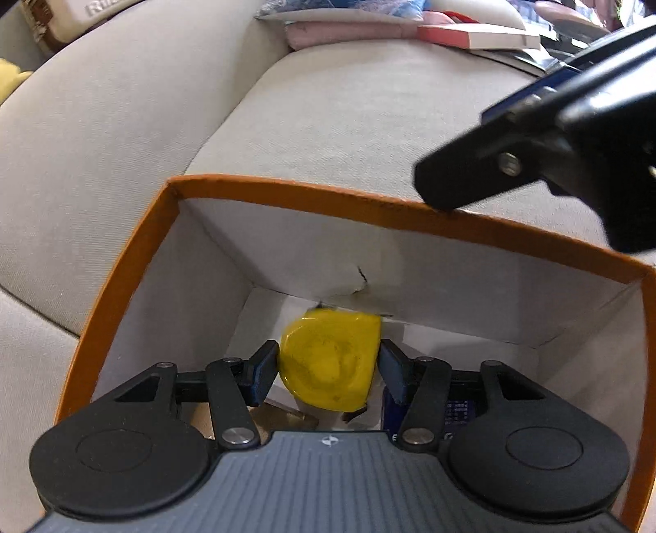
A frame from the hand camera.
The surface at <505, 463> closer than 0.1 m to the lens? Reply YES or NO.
YES
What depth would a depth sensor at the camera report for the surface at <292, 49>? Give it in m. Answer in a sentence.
As far as I can tell, the surface at <292, 49> is 0.528 m from the camera.
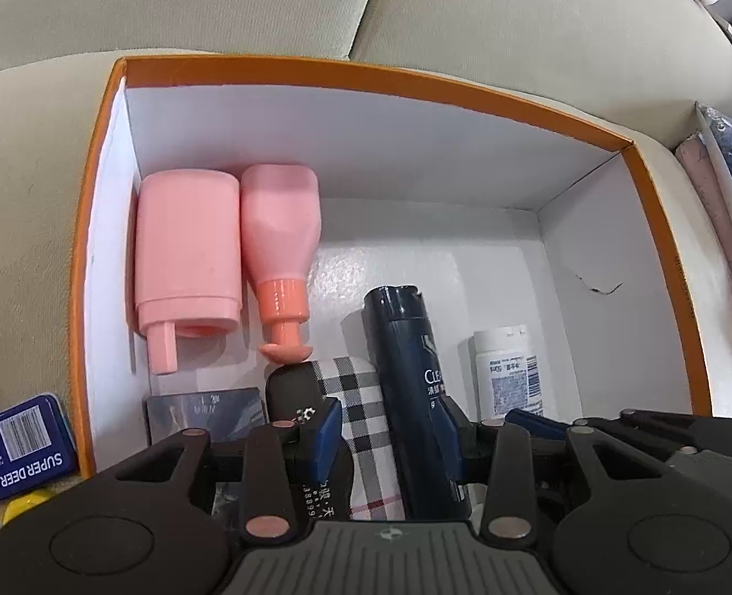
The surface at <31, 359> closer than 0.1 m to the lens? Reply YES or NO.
NO
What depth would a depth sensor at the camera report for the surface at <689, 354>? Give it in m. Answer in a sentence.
As far as I can tell, the surface at <689, 354> is 0.196 m from the camera.
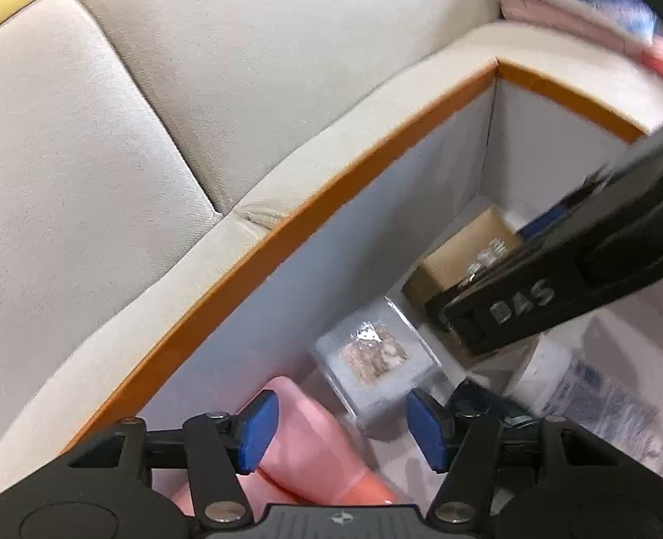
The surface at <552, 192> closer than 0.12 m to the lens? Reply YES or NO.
NO
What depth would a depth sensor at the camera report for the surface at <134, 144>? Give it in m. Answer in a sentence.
As far as I can tell, the surface at <134, 144> is 0.374 m from the camera.
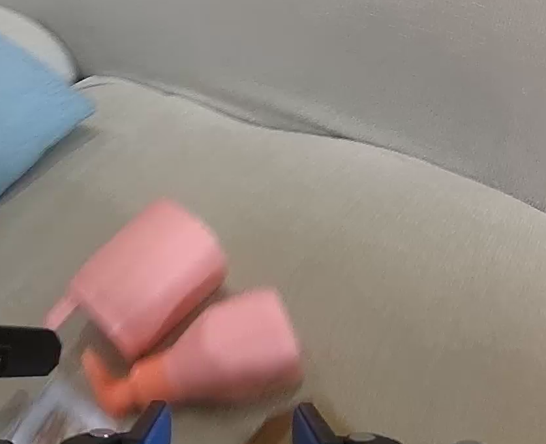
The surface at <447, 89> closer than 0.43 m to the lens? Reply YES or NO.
YES
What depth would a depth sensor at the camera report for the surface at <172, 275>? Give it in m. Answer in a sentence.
As far as I can tell, the surface at <172, 275> is 0.234 m from the camera.
